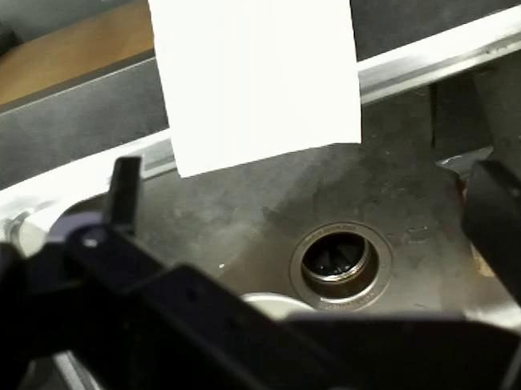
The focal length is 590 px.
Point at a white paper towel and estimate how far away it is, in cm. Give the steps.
Pixel: (250, 12)
Edge pixels: (160, 76), (353, 41)
Span in the image = √((353 − 160)² + (76 − 41)²) = 196 px
True span ≈ 14.2 cm
Depth = focal length × true span ÷ span in the image = 590 × 14.2 ÷ 196 = 42.7 cm
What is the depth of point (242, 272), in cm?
65.1
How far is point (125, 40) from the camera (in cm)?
69.3
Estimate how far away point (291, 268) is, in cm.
65.3
